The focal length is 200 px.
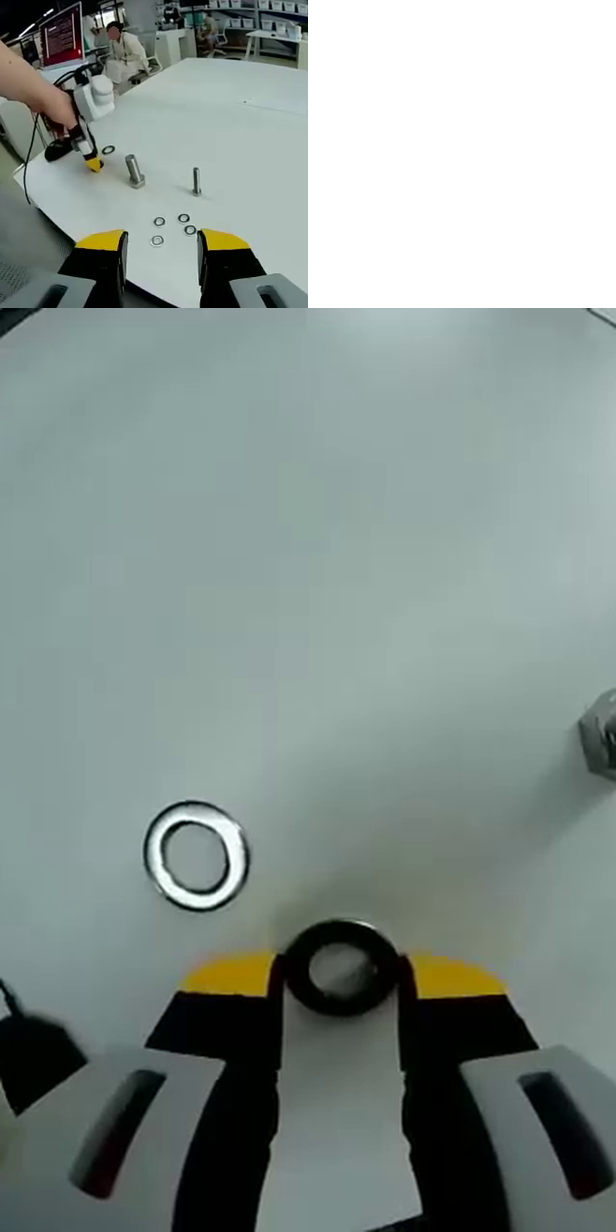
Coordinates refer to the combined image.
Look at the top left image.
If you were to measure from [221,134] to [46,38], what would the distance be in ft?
2.805

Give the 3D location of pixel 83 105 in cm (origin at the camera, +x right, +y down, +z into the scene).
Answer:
(-12.4, -8.5, 32.6)

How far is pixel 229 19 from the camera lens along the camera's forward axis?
402.1 cm

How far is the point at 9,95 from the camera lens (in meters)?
0.232

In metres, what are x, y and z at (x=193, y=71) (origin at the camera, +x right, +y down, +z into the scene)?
(0.195, -0.406, 0.907)

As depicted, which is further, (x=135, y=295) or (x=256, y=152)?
(x=256, y=152)

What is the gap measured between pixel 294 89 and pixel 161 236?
74.1 centimetres

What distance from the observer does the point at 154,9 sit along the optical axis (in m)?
4.697

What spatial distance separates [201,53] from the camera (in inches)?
151.71

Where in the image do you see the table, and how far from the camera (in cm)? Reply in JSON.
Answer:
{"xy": [135, 171], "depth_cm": 36.1}

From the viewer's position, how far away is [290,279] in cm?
18.1

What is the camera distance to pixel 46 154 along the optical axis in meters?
0.499

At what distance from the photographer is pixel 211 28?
11.699ft

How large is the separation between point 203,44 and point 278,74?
11.880 ft

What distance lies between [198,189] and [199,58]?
3.439 feet

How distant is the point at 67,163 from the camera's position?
1.581 feet

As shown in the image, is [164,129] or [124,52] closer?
[164,129]

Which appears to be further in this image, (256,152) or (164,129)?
(164,129)
